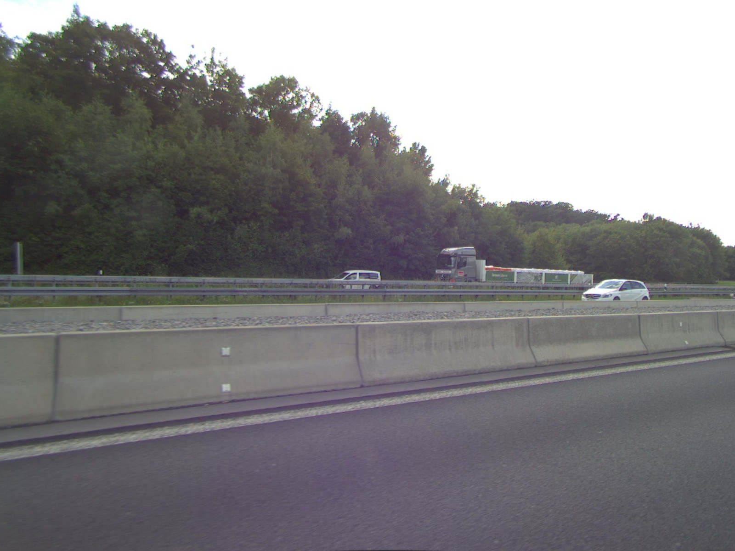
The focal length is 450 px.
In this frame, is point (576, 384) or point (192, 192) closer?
point (576, 384)

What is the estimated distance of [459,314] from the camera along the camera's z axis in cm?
922

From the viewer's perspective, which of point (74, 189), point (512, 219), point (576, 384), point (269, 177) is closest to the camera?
point (576, 384)

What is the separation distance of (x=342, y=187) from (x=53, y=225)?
2355 centimetres

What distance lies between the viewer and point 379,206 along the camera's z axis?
47.1 metres

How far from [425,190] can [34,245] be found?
34.0 m

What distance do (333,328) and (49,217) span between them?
35371 millimetres

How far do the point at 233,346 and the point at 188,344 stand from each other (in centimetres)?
52

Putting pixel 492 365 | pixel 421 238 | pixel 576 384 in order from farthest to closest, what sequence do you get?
pixel 421 238 > pixel 492 365 > pixel 576 384

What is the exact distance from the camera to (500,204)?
192 feet

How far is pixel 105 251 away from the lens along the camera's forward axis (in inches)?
1340

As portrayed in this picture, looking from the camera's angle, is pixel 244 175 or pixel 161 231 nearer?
pixel 161 231

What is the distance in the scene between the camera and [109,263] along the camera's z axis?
34305 mm

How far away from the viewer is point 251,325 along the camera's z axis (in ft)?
23.4

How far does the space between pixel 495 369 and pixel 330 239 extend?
119 feet

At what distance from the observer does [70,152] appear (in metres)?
32.7

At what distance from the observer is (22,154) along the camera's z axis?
102 feet

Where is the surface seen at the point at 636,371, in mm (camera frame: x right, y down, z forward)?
(4419, 1516, 7214)

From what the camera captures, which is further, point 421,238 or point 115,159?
point 421,238

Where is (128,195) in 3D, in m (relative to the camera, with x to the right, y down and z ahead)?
(-19.58, -6.29, 38.31)

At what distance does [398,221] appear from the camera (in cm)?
4520

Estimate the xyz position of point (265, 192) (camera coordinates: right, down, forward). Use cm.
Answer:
(-853, -677, 3877)

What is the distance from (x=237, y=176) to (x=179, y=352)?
34.9m
